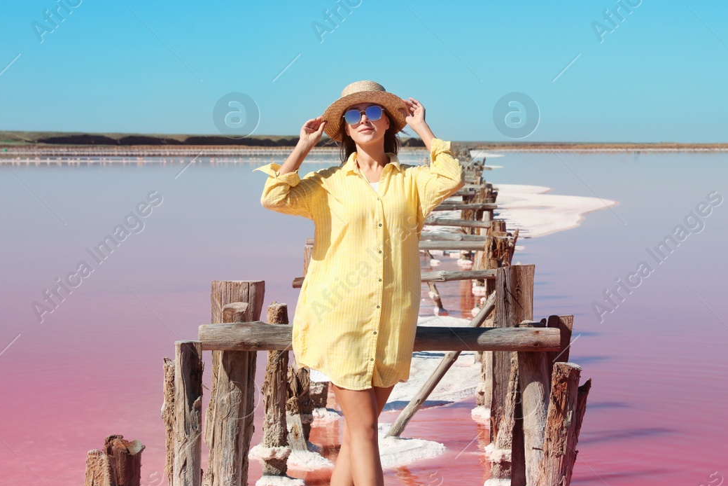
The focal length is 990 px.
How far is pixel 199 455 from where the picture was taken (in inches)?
172

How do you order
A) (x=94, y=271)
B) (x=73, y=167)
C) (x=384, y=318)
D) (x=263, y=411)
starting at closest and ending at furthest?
(x=384, y=318)
(x=263, y=411)
(x=94, y=271)
(x=73, y=167)

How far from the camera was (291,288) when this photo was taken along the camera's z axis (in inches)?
587

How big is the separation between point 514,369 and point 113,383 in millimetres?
4873

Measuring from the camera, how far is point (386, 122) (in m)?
4.46

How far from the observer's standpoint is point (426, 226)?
21366 millimetres

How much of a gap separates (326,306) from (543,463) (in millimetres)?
1200

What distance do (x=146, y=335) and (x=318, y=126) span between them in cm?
778

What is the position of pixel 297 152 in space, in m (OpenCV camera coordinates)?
(-0.29, -0.40, 4.38)

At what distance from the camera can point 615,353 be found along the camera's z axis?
10903mm

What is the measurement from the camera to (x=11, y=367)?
33.4 feet

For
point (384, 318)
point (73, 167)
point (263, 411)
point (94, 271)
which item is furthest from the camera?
point (73, 167)

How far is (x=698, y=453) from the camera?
7649mm

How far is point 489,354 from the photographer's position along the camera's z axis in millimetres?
7817

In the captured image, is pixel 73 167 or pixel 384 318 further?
pixel 73 167

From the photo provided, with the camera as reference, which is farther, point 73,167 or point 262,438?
point 73,167

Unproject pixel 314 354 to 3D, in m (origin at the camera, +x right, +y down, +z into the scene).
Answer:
(-0.22, 0.49, 4.33)

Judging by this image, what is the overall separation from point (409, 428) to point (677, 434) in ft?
7.25

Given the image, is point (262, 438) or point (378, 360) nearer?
point (378, 360)

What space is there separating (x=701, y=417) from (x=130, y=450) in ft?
21.3

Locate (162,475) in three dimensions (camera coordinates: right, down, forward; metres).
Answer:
(-1.44, 1.67, 7.05)

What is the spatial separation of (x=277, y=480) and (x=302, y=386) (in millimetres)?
783

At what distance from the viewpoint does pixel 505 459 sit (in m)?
6.70
